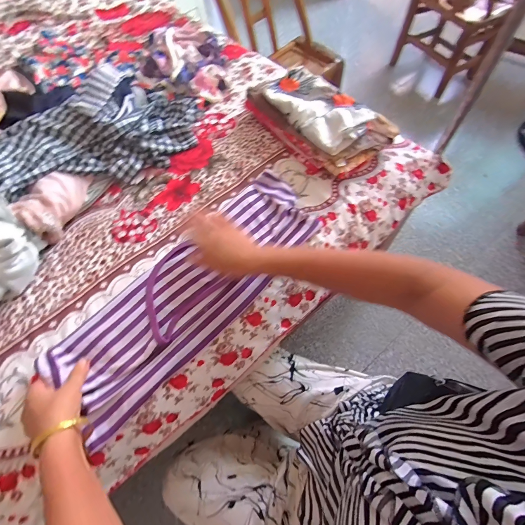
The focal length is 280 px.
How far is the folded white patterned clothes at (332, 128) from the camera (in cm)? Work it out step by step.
Edge pixels: (258, 84), (374, 155)
Actual size ≈ 28.6 cm
Size in the image = √((374 - 258)² + (155 - 84)²) = 136 px
Distance = focal length × actual size / size in the image = 280 × 28.6 / 136 = 58.9 cm
